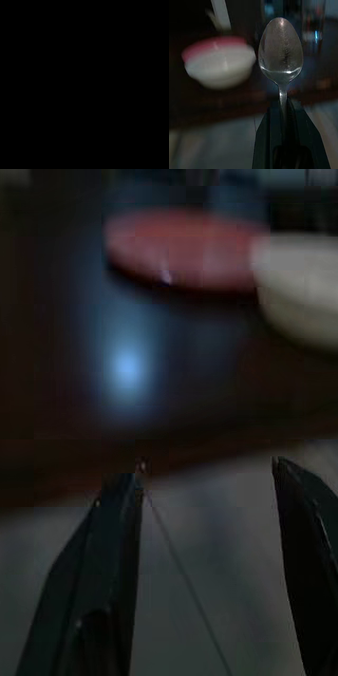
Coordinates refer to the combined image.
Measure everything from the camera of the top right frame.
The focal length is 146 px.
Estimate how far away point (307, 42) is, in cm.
47.6
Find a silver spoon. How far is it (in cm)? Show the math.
Location: (281, 49)
Opposite edges: (262, 71), (300, 71)
Apparent span = 300 − 262 = 38 px
Physical span ≈ 3.4 cm
Depth = focal length × physical span ÷ apparent span = 146 × 3.4 ÷ 38 = 13.1 cm
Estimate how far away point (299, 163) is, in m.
0.067
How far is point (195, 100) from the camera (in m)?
0.281
